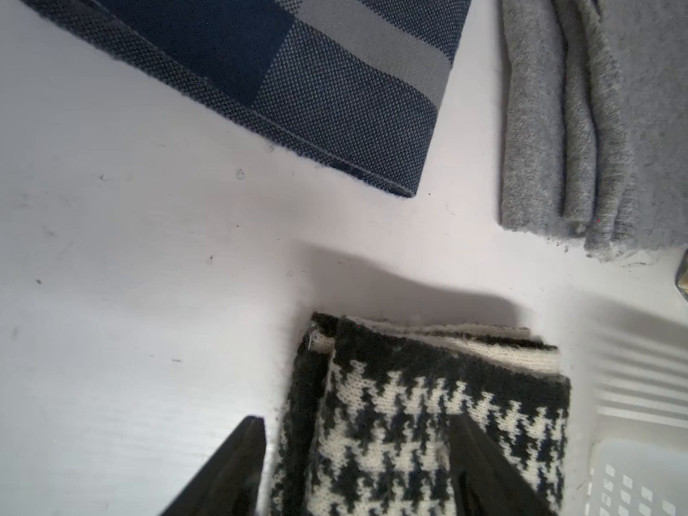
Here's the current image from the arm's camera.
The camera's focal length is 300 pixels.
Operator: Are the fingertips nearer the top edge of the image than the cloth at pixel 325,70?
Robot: No
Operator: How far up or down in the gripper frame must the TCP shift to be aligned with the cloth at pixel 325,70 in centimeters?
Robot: Up by 9.9 cm
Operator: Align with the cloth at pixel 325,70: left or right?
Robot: Left
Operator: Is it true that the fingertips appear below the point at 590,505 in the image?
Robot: No
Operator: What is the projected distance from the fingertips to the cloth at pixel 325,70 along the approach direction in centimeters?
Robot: 13.6 cm
